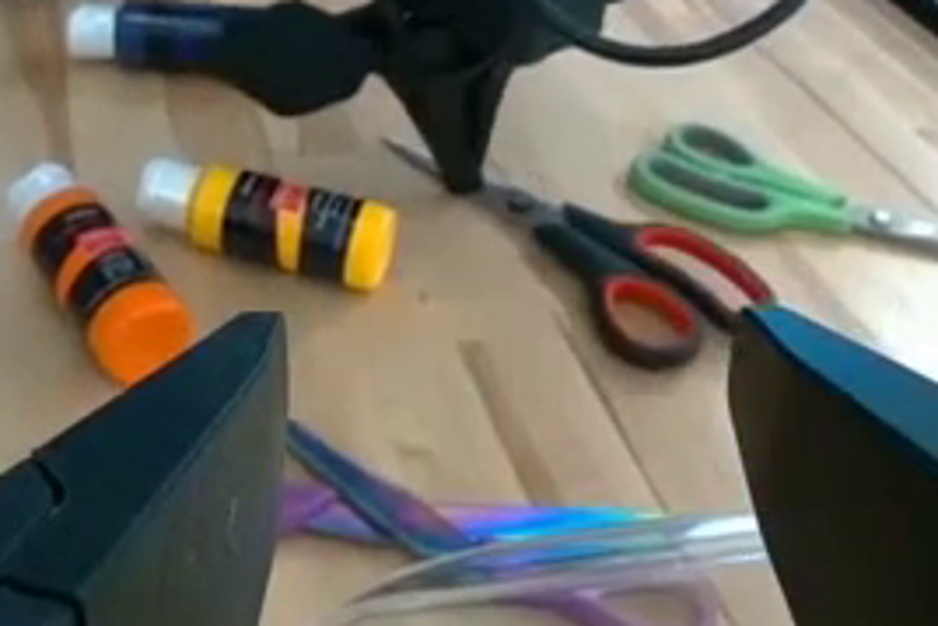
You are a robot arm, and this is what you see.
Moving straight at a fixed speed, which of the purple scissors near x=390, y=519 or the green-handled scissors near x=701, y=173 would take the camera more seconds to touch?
The green-handled scissors
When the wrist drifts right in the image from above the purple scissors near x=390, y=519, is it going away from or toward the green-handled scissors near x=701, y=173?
Toward
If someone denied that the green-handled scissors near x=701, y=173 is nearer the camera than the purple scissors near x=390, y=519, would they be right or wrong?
Right
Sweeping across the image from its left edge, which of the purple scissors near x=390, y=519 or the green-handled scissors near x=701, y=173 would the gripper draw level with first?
The purple scissors
